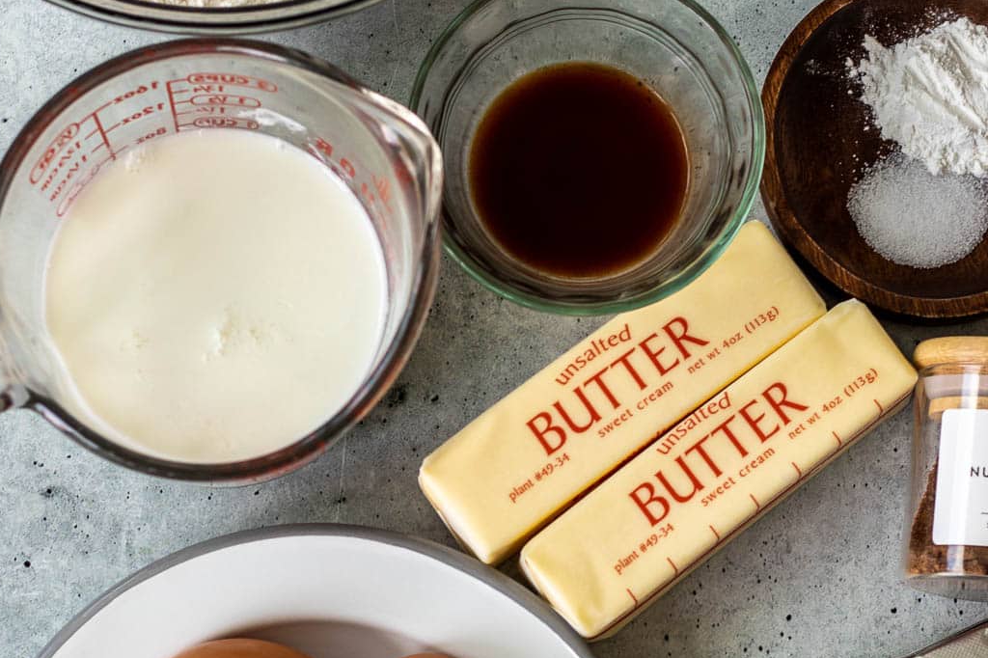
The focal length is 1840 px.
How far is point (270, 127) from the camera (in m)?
0.472
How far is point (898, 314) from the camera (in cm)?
52.3
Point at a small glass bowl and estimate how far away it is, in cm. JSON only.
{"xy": [618, 41], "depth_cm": 52.6}
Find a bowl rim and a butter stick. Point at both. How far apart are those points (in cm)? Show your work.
Bowl rim: pixel (711, 245), depth ≈ 49.7 cm
Butter stick: pixel (616, 396), depth ≈ 51.3 cm
Gap across the image ≈ 4.8 cm
Depth gap = 51.3 − 49.7 = 1.6 cm
Straight-line distance = √(gap across the image² + depth gap²) = √(4.8² + 1.6²) = 5.1 cm
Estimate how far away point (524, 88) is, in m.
0.525
